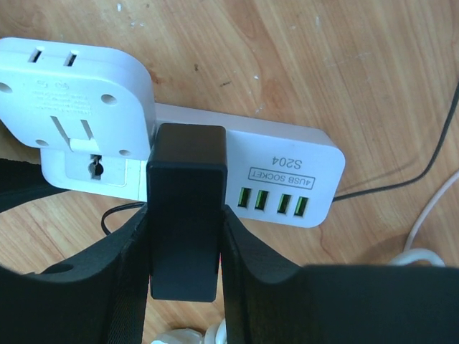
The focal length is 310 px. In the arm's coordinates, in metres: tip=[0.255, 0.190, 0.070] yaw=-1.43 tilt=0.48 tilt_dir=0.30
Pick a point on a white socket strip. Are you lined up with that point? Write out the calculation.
White socket strip: at (67, 92)
Going straight down, the gripper lands at: (187, 210)
Error right in the picture ≈ -0.041 m
Error up in the picture ≈ 0.058 m
Picture right, in the arm's axes = (cos(yaw), sin(yaw)) = (cos(-1.43), sin(-1.43)) = (0.140, -0.990)
Picture up, in the arm's axes = (-sin(yaw), cos(yaw)) = (0.990, 0.140)
Move = error right × picture right + error up × picture up = -0.041 × (0.140, -0.990) + 0.058 × (0.990, 0.140) = (0.052, 0.049) m
Target = tip + move = (0.255, 0.190) + (0.052, 0.049) = (0.307, 0.239) m
Distance to move = √(0.052² + 0.049²) = 0.071 m
Lined up (within 0.02 m)? 0.071 ≥ 0.02, so no
